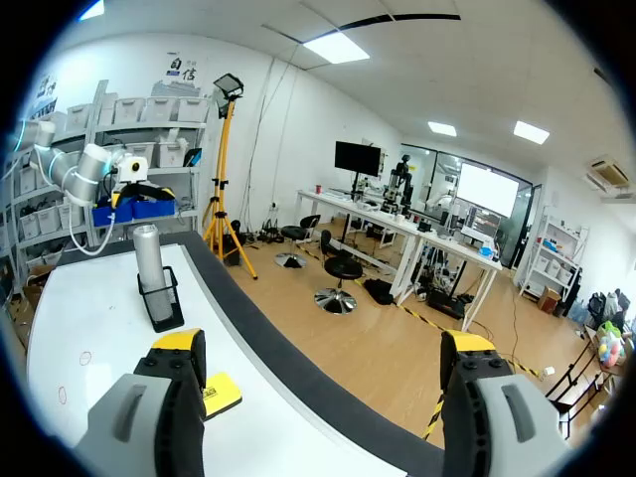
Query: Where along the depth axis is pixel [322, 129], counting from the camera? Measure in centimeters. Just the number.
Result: 313.6
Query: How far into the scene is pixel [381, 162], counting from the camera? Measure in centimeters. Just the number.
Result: 218.7
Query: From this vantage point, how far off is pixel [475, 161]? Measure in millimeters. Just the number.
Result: 3974
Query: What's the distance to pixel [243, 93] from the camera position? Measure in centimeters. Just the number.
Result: 200.0
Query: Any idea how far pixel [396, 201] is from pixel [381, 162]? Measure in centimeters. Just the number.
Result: 97.0
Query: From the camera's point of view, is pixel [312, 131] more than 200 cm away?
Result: Yes.
